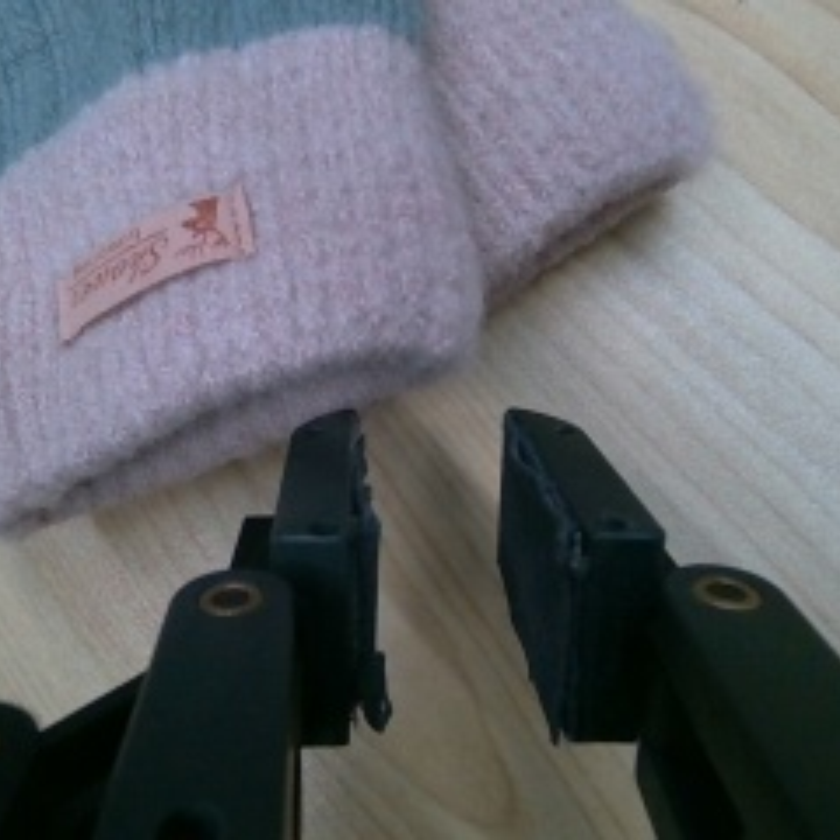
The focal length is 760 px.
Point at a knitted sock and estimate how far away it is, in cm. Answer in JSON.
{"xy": [180, 180], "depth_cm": 10.8}
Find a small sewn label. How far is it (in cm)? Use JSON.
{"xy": [194, 236], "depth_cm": 10.5}
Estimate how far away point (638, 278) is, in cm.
12.5
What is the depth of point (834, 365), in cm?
11.9
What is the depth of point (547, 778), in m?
0.112
